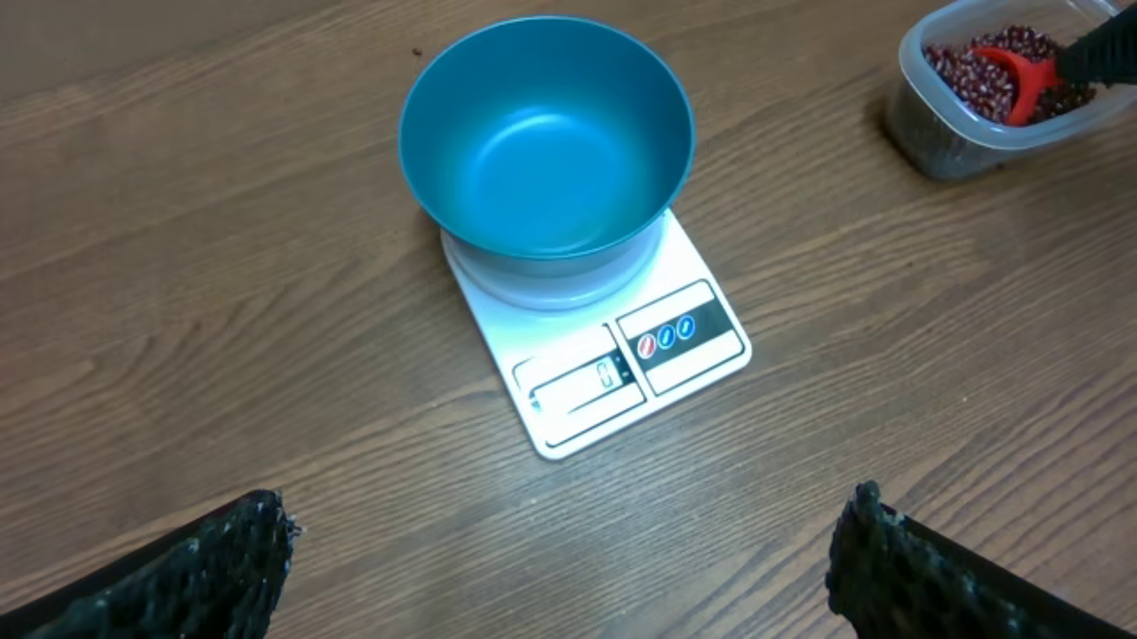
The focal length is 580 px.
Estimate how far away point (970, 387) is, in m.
0.38
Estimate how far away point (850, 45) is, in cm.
48.7
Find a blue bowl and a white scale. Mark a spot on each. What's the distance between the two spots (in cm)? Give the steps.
Blue bowl: at (546, 125), depth ≈ 39.7 cm
White scale: at (617, 336), depth ≈ 36.6 cm
Difference across the image ≈ 15.2 cm
Depth difference = 39.7 − 36.6 = 3.1 cm
Distance = √(difference across the image² + depth difference²) = √(15.2² + 3.1²) = 15.5 cm
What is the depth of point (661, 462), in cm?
35.8
